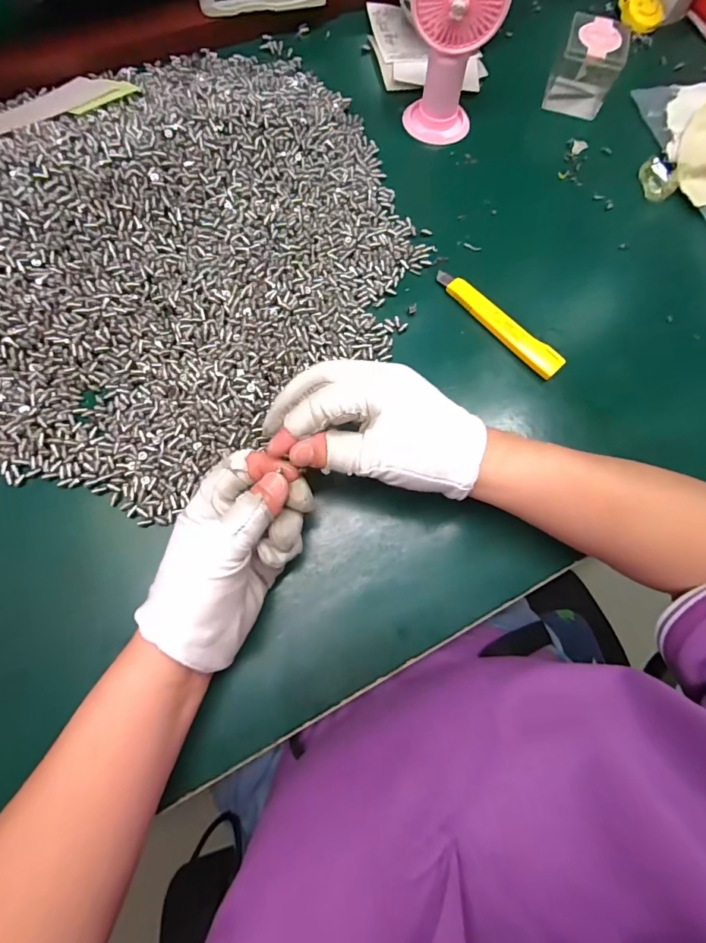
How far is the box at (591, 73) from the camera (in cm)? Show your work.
Edge pixels: (608, 17), (567, 116)
Real span parallel to the image plane ~ 10.7 cm
Span in pixels = sqrt((608 - 567)**2 + (116 - 17)**2) = 107 px
Focal length ~ 440 px
Depth = focal length * real span / span in pixels = 440 * 10.7 / 107 = 44.0 cm
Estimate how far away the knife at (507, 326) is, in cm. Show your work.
Edge pixels: (437, 272), (557, 372)
Real span parallel to the image plane ~ 13.0 cm
Span in pixels = sqrt((557 - 437)**2 + (372 - 272)**2) = 156 px
Depth = focal length * real span / span in pixels = 440 * 13.0 / 156 = 36.7 cm
